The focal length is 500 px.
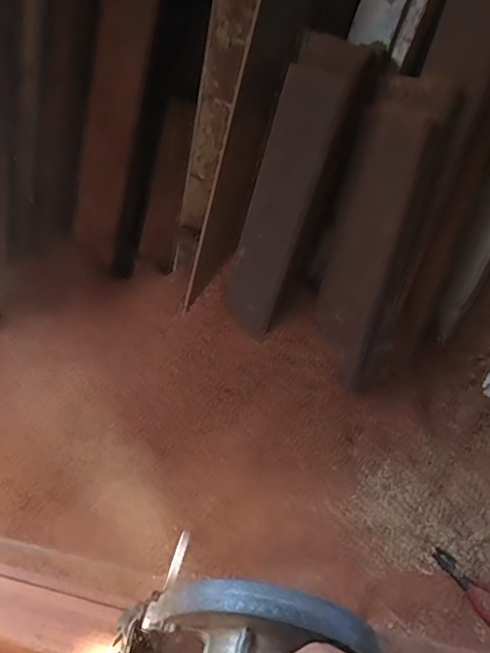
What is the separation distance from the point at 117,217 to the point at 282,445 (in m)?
0.65

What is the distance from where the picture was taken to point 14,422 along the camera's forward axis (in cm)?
109.4

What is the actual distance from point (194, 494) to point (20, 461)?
1.224 feet

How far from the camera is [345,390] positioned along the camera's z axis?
108.9 centimetres

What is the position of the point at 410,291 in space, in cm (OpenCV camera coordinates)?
(33.7, -7.2, 102.7)

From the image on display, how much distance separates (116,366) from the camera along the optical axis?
114.9 centimetres

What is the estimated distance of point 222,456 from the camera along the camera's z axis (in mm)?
1063

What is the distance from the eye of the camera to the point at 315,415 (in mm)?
1097

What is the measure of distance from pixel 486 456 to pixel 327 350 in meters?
0.43

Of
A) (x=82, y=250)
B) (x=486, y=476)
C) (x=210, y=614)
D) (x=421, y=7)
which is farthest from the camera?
(x=82, y=250)

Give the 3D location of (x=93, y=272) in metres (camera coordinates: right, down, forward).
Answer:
(-0.374, -0.133, 1.244)

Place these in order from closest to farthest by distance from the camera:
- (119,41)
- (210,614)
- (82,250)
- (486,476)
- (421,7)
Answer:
(210,614) → (421,7) → (119,41) → (486,476) → (82,250)

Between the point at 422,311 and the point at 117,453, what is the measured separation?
27.98 inches

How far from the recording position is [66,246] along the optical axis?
1220 mm

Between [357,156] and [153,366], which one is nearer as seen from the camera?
[357,156]

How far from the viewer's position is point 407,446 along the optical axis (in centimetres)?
110.2

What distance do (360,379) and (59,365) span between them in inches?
26.78

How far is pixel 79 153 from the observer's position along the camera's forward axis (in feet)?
3.69

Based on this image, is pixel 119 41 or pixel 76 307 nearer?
pixel 119 41

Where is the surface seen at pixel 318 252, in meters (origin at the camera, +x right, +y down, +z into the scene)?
(0.147, -0.147, 1.003)

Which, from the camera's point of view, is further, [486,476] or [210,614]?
[486,476]

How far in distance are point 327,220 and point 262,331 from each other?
0.27 metres

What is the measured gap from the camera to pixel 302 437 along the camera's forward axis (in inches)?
42.83
